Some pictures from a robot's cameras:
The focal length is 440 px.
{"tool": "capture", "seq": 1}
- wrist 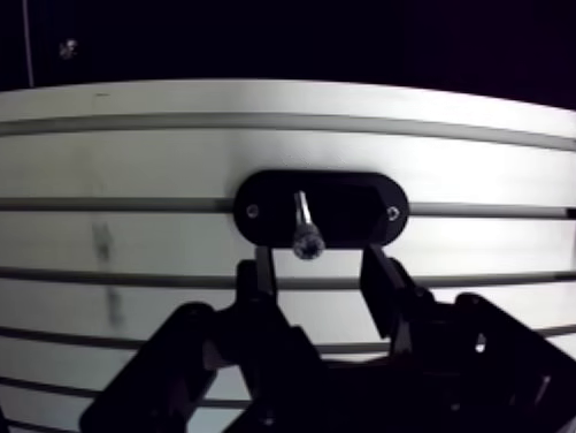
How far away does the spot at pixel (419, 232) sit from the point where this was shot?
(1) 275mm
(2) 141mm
1
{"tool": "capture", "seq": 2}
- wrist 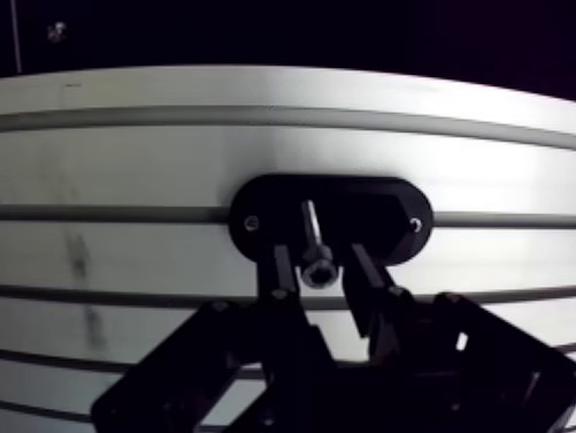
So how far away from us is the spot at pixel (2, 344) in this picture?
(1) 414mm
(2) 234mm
2
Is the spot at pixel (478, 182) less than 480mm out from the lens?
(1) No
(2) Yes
2
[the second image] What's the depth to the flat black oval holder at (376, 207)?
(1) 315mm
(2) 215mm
2
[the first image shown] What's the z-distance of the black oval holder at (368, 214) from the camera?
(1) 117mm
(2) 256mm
2
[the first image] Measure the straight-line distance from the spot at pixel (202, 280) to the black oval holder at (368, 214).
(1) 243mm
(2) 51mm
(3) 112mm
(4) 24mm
3
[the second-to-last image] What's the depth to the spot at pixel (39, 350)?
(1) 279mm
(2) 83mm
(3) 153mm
1
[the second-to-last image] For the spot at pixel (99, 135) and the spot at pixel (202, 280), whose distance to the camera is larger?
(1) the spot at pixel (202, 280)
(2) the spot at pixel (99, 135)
1
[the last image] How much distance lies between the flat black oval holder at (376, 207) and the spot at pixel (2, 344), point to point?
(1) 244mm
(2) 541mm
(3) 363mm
1
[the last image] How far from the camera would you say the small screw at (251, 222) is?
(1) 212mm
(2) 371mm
1
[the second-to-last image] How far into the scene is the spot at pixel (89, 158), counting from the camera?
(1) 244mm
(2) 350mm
1
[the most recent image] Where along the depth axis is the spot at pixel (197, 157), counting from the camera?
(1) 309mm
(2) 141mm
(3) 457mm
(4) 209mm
4
